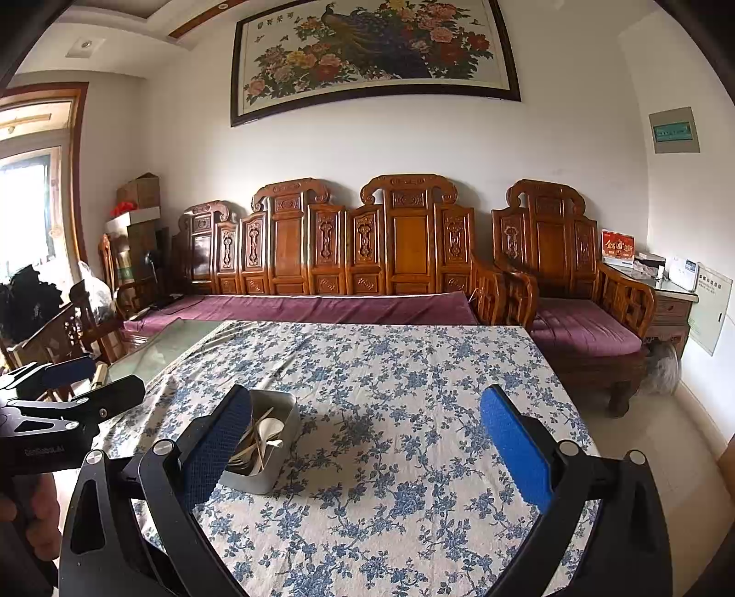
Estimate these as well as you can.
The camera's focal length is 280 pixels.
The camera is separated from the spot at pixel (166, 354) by 0.8 metres.
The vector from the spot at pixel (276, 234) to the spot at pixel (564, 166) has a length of 1.8 metres.
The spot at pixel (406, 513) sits 0.3 metres from the camera.
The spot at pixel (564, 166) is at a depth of 1.2 metres.
